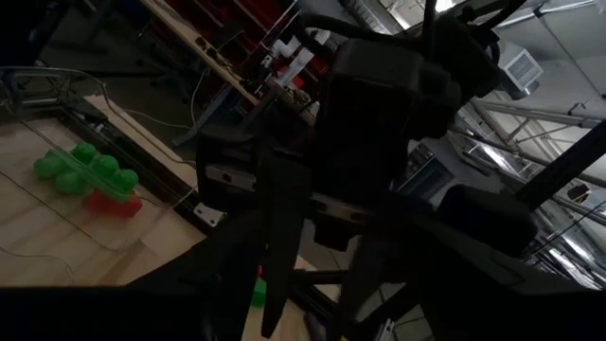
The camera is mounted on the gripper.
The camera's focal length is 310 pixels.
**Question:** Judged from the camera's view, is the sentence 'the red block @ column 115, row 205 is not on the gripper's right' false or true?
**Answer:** true

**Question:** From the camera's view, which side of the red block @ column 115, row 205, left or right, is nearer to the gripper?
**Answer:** right

